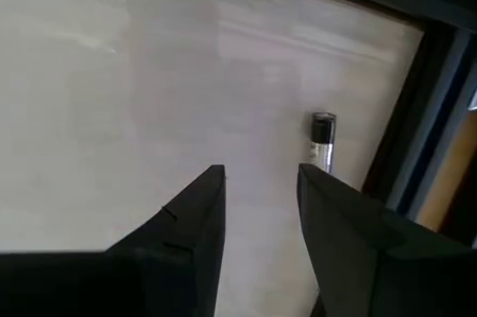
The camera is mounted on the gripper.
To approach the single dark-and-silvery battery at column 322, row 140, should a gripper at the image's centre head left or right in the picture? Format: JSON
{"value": "right"}

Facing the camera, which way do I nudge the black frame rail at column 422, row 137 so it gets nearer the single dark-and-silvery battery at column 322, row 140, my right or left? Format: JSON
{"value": "right"}

